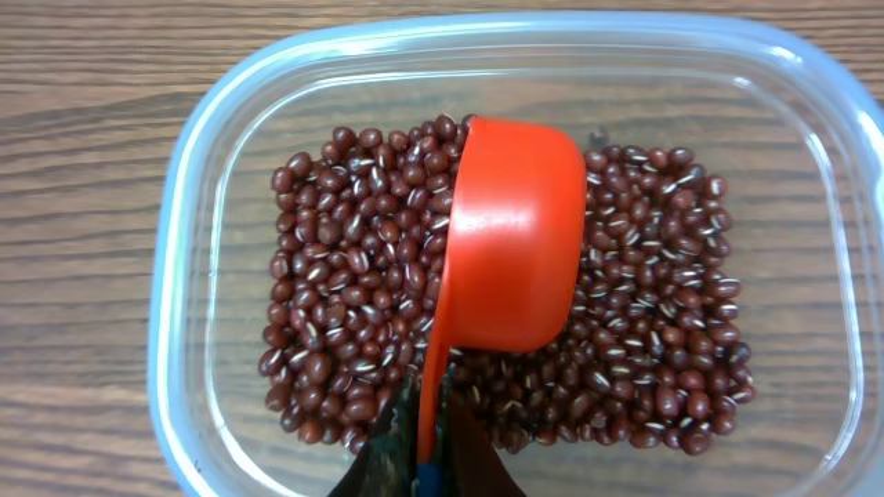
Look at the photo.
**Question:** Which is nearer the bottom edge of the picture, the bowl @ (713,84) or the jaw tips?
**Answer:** the jaw tips

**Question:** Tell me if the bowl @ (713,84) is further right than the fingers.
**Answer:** yep

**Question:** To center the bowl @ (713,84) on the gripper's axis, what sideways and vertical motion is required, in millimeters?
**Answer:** right 108mm; up 56mm

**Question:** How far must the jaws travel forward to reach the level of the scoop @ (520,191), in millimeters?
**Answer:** 19mm

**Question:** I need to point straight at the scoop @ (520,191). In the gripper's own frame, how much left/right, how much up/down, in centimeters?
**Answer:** right 1.7cm; up 4.2cm

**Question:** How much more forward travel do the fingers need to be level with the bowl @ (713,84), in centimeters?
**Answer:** 11.6cm

